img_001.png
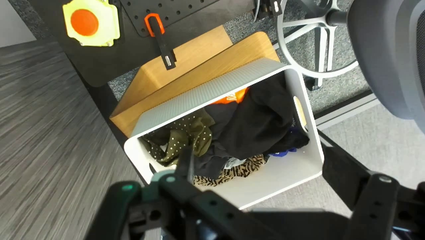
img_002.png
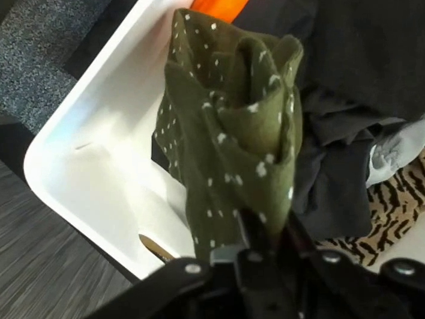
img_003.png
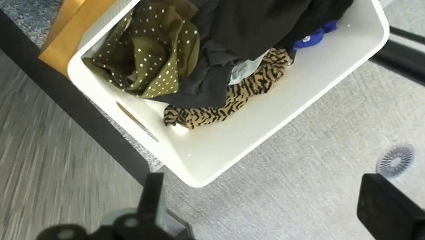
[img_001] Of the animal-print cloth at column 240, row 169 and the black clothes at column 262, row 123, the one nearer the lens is the black clothes.
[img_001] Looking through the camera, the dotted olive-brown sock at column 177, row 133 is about 22.1in away.
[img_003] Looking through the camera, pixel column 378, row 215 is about 5.8in away.
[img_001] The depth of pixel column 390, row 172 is 74.3in.
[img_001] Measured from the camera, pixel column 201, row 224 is 3.5in away.
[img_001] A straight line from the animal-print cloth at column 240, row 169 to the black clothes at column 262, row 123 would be 6.6in long.
